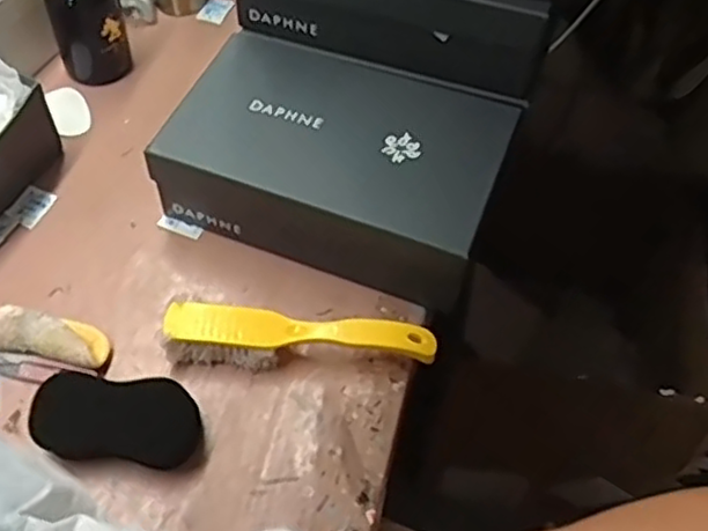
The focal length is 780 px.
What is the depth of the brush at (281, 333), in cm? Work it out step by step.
Edges: (160, 329), (436, 350)
Real size across the view: about 23.6 cm
Size in the image = sqrt((436 - 160)^2 + (350 - 329)^2) = 277 px
Depth = focal length * real size / size in the image = 780 * 23.6 / 277 = 66.5 cm
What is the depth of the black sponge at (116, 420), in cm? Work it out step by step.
Edges: (28, 416), (204, 430)
Real size across the view: about 14.2 cm
Size in the image = sqrt((204 - 28)^2 + (430 - 416)^2) = 177 px
Depth = focal length * real size / size in the image = 780 * 14.2 / 177 = 62.6 cm
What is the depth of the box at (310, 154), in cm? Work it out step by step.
Edges: (174, 110), (483, 217)
Real size across the view: about 31.1 cm
Size in the image = sqrt((483 - 174)^2 + (217 - 110)^2) = 327 px
Depth = focal length * real size / size in the image = 780 * 31.1 / 327 = 74.2 cm
